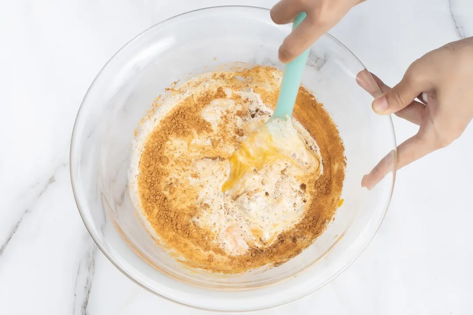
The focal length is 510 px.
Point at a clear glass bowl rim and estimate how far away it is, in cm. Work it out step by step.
Position in the image: (88, 225)
Endpoints: (90, 85), (336, 277)
Apparent span = √((336 − 90)² + (277 − 85)²) = 312 px
True span ≈ 25.4 cm
Depth = focal length × true span ÷ apparent span = 510 × 25.4 ÷ 312 = 41.5 cm
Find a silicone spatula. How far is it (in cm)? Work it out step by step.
Position in the image: (291, 79)
Endpoints: (283, 118), (305, 12)
Apparent span = √((305 − 283)² + (118 − 12)²) = 108 px
True span ≈ 9.0 cm
Depth = focal length × true span ÷ apparent span = 510 × 9.0 ÷ 108 = 42.5 cm
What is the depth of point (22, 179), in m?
0.493
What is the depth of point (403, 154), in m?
0.452
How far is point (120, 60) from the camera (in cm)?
45.4
